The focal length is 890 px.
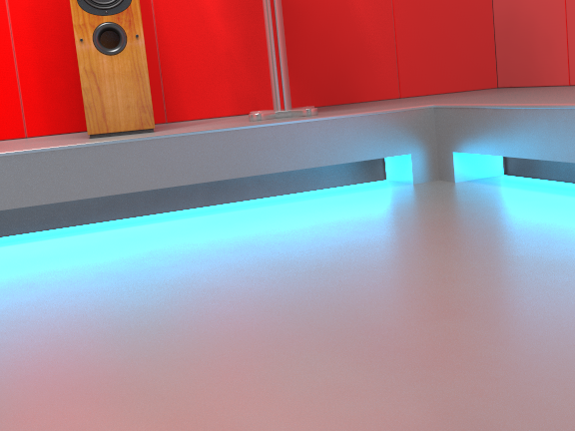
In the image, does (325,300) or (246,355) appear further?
(325,300)

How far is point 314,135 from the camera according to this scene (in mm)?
2747

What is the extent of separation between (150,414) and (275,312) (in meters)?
0.43

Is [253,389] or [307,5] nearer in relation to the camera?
[253,389]

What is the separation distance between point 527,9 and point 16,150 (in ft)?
7.08

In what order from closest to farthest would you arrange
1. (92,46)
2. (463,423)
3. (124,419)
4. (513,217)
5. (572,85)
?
(463,423), (124,419), (513,217), (92,46), (572,85)

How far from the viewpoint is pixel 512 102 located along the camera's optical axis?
2.65m

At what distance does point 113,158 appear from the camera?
254 cm

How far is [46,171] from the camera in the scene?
2.48 meters

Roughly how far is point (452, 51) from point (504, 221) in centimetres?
186

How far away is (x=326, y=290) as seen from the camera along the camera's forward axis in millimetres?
1610

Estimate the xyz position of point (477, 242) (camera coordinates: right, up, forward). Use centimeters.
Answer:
(41, -6, 188)

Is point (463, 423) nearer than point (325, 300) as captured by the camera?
Yes

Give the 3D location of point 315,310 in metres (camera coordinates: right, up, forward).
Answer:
(0.05, -0.16, 1.48)

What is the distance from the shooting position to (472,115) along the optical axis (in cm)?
268

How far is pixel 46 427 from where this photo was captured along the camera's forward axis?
1.10 metres

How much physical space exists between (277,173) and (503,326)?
1.71 metres

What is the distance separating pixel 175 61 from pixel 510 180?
136 centimetres

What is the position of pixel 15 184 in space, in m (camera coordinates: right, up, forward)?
(-0.73, 0.09, 2.45)

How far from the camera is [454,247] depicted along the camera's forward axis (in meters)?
1.86

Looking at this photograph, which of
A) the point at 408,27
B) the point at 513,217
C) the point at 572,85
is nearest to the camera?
the point at 513,217

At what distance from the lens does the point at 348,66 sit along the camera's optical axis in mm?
3622

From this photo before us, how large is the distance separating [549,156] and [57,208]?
4.72 feet
